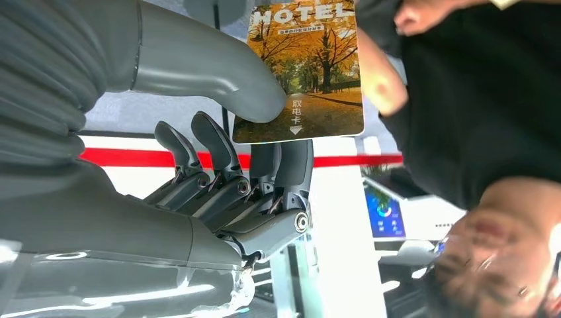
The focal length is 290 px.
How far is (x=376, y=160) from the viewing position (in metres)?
1.135

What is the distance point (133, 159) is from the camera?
26.38 inches

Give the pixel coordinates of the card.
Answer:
[305,66]
